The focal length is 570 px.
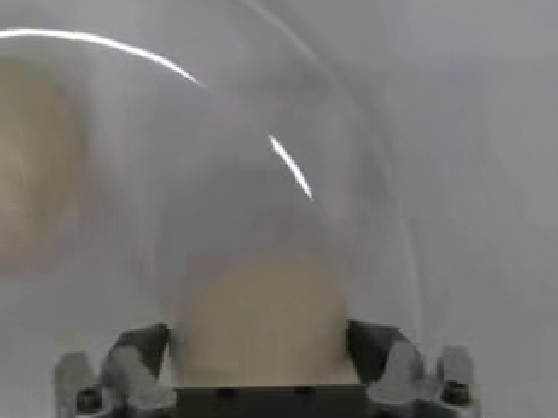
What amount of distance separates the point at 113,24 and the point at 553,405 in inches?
11.07

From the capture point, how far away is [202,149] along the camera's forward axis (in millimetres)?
255

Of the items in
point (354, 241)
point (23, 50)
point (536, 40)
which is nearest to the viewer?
point (23, 50)

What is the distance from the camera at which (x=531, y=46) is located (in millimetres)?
307

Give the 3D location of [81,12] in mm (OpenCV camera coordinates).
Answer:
(-86, -85, 240)

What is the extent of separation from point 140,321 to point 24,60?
127mm

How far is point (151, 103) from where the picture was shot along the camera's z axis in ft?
0.820

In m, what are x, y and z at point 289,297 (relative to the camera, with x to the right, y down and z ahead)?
(0.004, 0.036, 0.234)

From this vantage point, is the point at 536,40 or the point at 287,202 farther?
the point at 536,40

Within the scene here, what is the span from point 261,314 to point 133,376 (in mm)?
78

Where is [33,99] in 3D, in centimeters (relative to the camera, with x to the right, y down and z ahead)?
(-10.4, -4.6, 23.3)

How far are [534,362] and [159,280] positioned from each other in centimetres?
19.2

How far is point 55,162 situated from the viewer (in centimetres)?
23.4

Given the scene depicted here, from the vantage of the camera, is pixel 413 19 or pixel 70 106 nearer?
pixel 70 106

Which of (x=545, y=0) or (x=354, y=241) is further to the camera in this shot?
(x=545, y=0)

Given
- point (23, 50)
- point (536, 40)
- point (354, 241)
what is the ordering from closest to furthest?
point (23, 50), point (354, 241), point (536, 40)

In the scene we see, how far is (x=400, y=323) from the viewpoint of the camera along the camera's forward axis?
0.888ft

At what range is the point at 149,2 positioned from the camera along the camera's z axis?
0.247 meters

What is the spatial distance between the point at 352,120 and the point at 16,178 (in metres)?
0.153

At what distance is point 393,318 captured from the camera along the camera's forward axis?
0.885ft

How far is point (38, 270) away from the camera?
234 millimetres

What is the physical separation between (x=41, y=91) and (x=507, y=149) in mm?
228

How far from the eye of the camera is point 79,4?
0.784 ft
